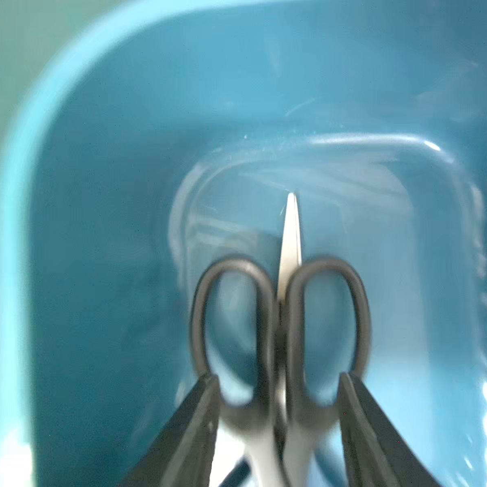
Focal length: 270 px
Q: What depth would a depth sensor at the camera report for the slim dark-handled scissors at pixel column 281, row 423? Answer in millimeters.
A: 108
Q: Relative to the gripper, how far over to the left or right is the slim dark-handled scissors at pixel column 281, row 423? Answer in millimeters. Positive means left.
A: -2
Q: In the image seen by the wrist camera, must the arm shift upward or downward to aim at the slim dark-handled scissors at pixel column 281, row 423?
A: down
